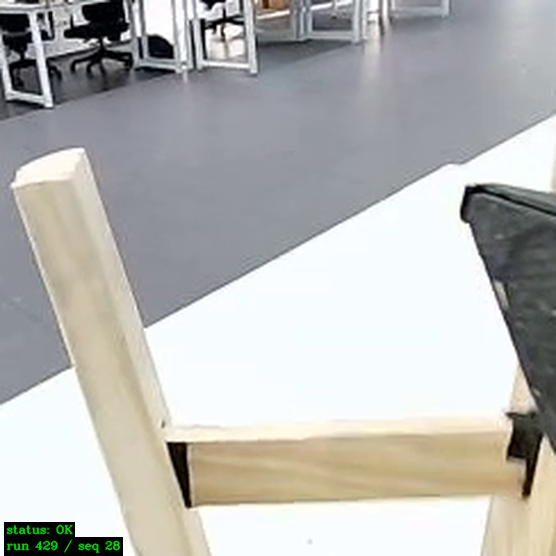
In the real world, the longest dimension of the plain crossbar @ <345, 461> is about 3.5 inches.
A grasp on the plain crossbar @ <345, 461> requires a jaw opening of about 0.9 inches.
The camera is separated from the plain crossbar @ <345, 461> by 7.7 inches.
